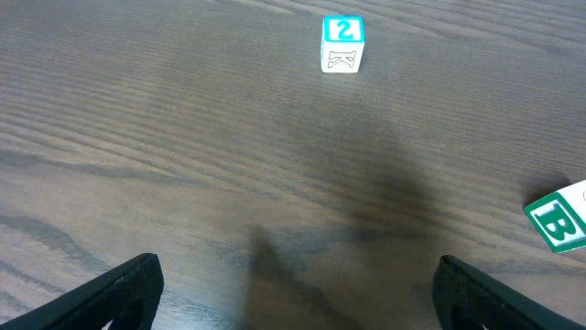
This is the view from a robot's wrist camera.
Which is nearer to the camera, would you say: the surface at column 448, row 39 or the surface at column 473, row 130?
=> the surface at column 473, row 130
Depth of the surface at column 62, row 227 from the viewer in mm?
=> Around 180 millimeters.
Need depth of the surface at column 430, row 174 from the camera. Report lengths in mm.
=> 196 millimeters from the camera.
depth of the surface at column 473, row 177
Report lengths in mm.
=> Estimated at 194 millimeters.
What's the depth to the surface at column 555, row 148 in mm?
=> 204 millimeters or so.
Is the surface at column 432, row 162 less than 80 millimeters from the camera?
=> No.
